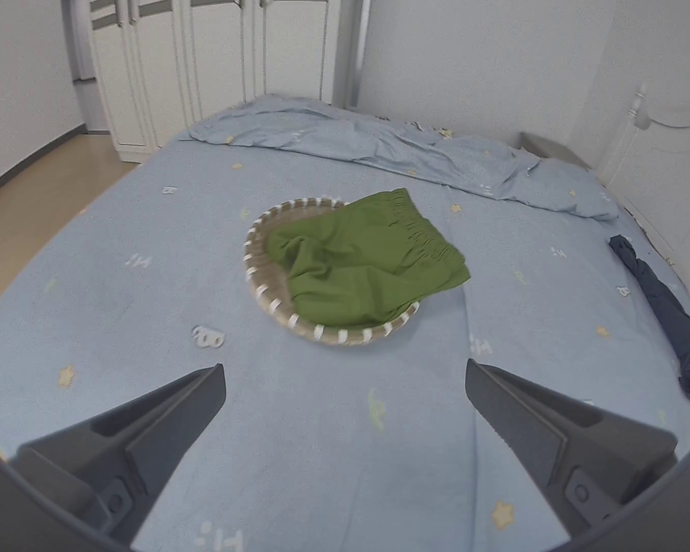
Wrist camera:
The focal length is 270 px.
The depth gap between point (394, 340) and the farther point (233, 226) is 12 centimetres.
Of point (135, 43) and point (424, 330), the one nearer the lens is point (424, 330).
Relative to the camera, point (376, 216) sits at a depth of 40 centimetres.
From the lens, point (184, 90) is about 108 centimetres away.
